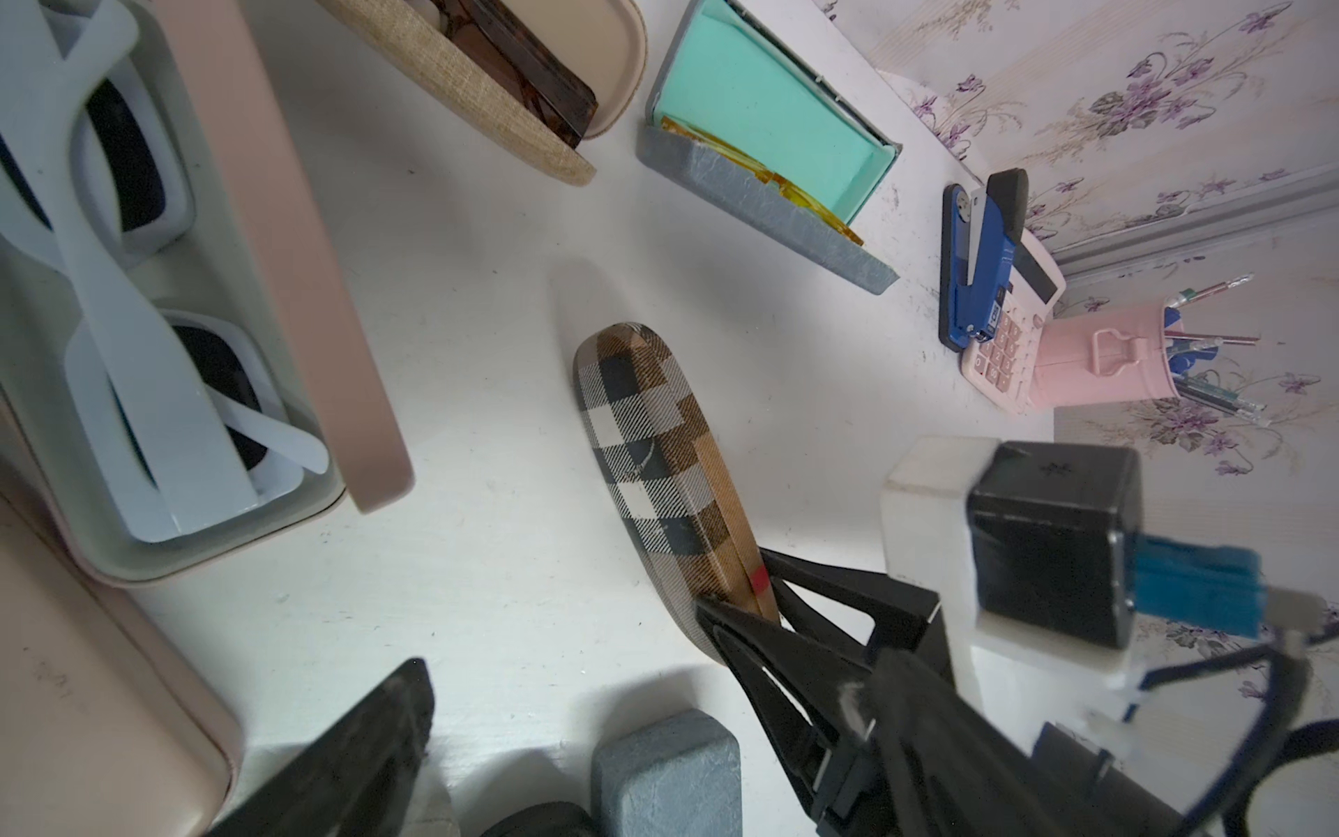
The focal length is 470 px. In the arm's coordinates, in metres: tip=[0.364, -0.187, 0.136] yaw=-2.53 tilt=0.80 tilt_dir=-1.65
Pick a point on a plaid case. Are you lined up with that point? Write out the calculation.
Plaid case: at (657, 455)
Going straight down, the gripper lands at: (501, 569)
Error right in the picture ≈ 0.048 m
Error up in the picture ≈ 0.046 m
Picture right, in the arm's axes = (cos(yaw), sin(yaw)) = (cos(-2.53), sin(-2.53)) = (-0.819, -0.574)
Picture up, in the arm's axes = (-sin(yaw), cos(yaw)) = (0.574, -0.819)
Move = error right · picture right + error up · picture up = 0.048 · (-0.819, -0.574) + 0.046 · (0.574, -0.819) = (-0.013, -0.065) m
Goal = tip + move = (0.364, -0.187) + (-0.013, -0.065) = (0.351, -0.252) m
Length of the move = √((-0.013)² + (-0.065)²) = 0.066 m
Lined up (within 0.02 m)? 0.066 ≥ 0.02, so no
